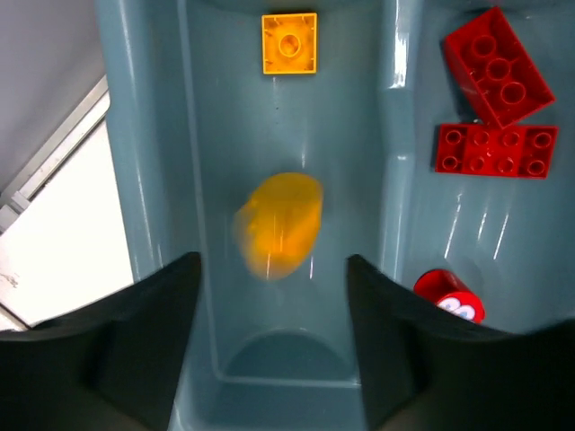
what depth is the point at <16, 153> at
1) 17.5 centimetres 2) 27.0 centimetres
2
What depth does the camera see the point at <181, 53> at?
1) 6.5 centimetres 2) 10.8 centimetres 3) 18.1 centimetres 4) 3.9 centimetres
3
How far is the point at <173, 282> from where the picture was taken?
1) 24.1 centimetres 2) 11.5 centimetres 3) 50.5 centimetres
2
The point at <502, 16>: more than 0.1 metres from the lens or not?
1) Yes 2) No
1
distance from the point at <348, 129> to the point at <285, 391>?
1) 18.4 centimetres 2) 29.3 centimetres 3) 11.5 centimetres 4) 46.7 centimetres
1
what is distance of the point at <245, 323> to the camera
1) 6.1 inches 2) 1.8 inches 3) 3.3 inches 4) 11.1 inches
4
